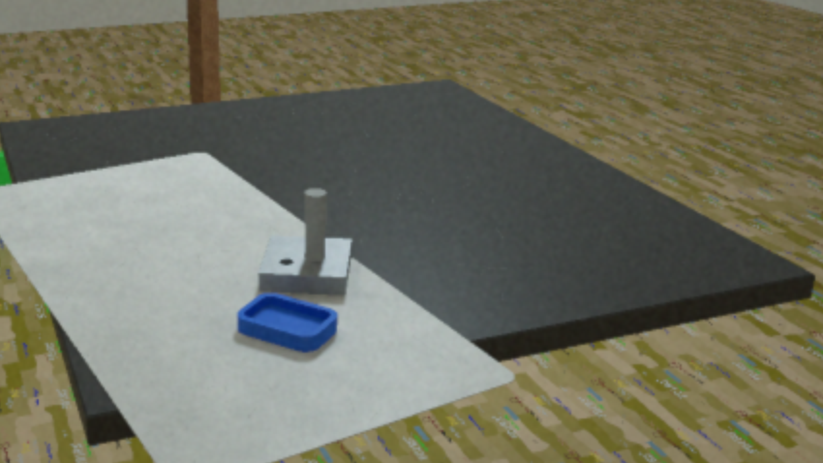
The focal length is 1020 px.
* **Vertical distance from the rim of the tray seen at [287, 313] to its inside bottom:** 0.4 inches
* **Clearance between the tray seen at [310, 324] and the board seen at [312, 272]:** 1.3 inches
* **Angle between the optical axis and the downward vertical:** 66°
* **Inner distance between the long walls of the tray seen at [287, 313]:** 1.8 inches
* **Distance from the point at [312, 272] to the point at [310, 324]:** 3.2 inches
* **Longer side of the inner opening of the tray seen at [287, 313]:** 2.8 inches
